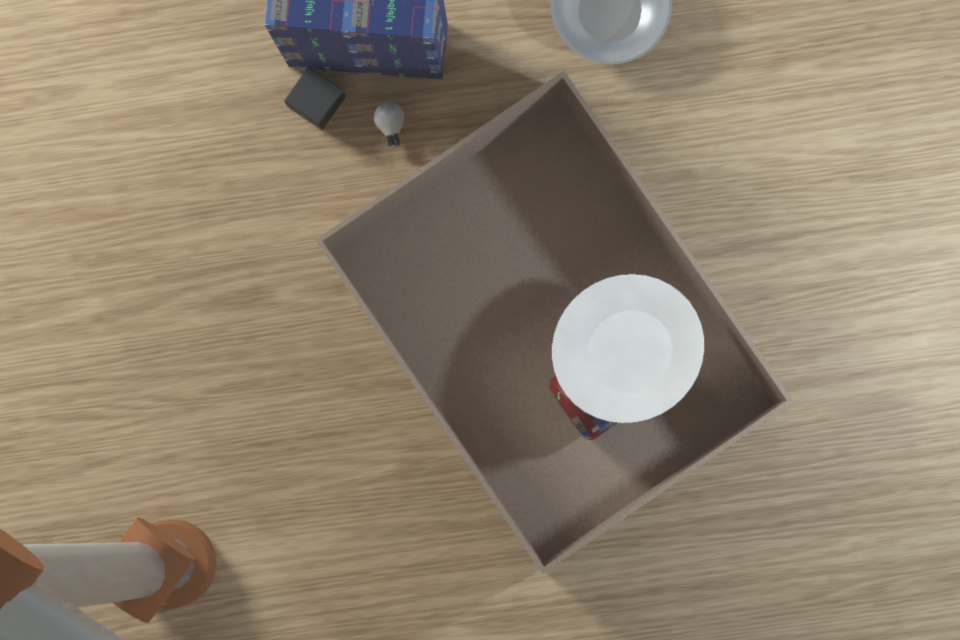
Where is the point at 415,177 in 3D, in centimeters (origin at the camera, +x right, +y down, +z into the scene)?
(-6.4, -14.2, 228.0)

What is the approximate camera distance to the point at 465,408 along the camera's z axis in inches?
93.68

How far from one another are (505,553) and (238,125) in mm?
528

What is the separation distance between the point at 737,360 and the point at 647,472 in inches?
5.87

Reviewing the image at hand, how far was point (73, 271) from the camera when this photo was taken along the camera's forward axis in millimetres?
2402

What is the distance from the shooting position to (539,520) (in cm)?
237.0

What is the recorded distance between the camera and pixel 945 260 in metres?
2.383

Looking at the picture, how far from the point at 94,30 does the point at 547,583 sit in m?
0.751

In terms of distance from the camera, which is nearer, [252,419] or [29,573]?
[29,573]

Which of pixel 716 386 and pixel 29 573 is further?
pixel 716 386

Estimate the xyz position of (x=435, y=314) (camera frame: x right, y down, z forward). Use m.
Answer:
(-0.046, -0.006, 2.387)

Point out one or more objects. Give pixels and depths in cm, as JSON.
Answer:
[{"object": "box", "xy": [361, 35], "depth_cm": 219.8}, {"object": "bulb", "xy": [390, 122], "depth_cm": 237.6}]

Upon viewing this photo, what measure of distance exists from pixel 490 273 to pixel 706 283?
0.246 metres

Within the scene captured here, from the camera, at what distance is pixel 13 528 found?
238.4 cm

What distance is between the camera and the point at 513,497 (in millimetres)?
2372

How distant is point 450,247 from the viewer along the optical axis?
2.392 metres

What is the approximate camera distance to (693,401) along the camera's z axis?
7.792ft
